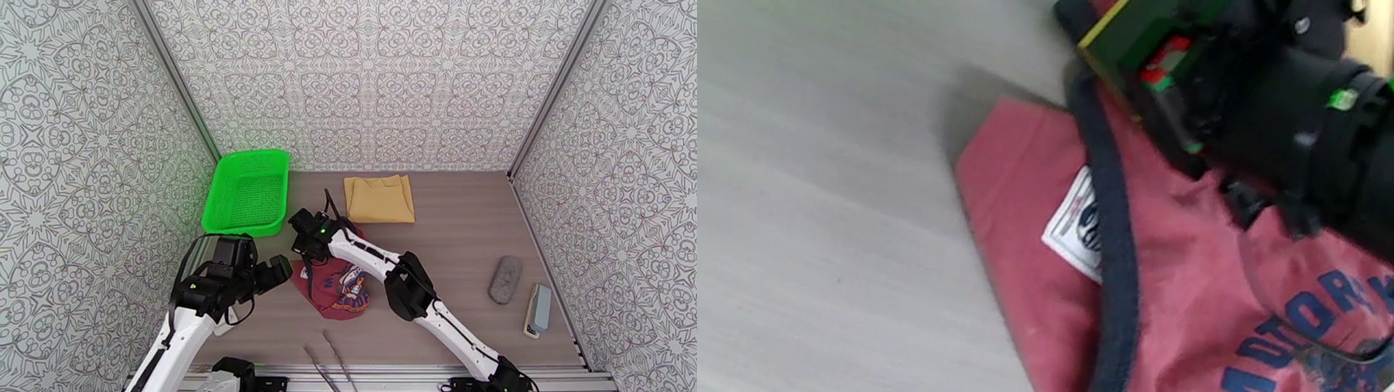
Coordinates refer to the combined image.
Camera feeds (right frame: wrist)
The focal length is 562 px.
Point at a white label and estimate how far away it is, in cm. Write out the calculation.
Location: (1077, 226)
Edge pixels: (1046, 225), (1096, 224)
Size in the image = sqrt((1096 - 1046)^2 + (225 - 224)^2) = 50 px
Physical size: about 2.3 cm
Distance = focal length * physical size / size in the image = 562 * 2.3 / 50 = 25.9 cm
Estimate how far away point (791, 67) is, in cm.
21.1
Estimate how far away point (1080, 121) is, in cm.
24.6
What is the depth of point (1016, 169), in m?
0.243
